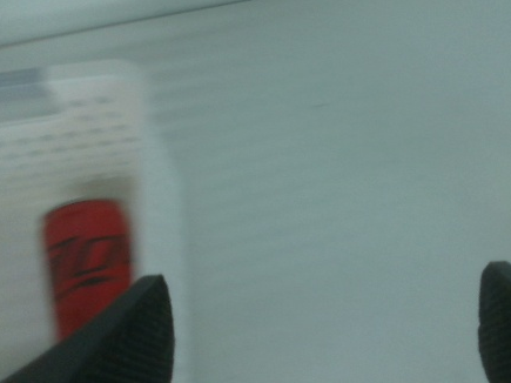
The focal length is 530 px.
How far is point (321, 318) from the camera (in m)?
0.38
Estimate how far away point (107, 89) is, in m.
0.31
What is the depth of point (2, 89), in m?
0.31
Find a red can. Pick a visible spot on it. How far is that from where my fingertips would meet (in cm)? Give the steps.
Where the fingertips would meet: pixel (329, 309), depth ≈ 11.9 cm
Red can: pixel (86, 229), depth ≈ 34.8 cm
Ahead = object depth - fingertip depth = 34.8 - 11.9 = 22.9 cm
Right of the fingertips ≈ -15.1 cm
Down from the fingertips ≈ 0.7 cm
Straight-line distance = √(ahead² + right² + down²) = √(22.9² + (-15.1)² + 0.7²) = 27.4 cm
